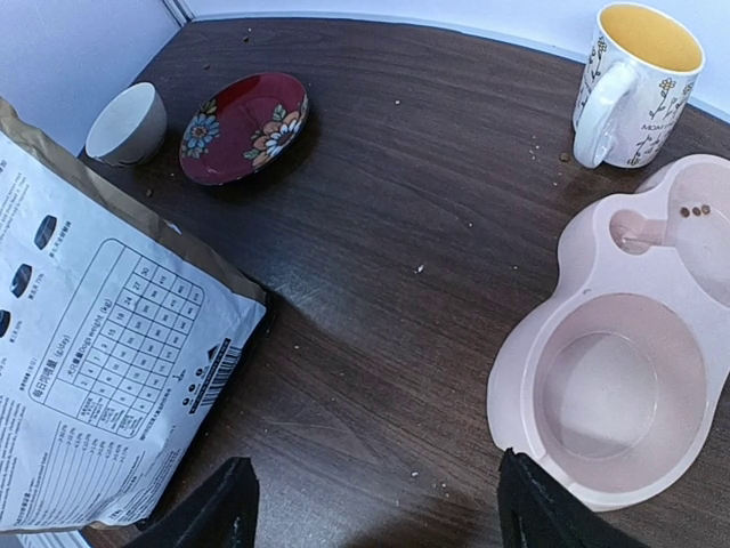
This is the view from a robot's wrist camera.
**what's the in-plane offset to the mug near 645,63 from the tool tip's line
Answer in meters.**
right: 0.174 m and up: 0.137 m

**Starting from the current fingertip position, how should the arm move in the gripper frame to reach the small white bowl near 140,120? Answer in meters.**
left: 0.261 m, up: 0.098 m and forward: 0.334 m

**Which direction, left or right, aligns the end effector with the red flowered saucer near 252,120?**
left

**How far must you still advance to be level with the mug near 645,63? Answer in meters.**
0.157 m

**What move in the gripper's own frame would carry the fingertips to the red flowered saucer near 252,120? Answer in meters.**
left: 0.132 m, up: 0.082 m and forward: 0.360 m

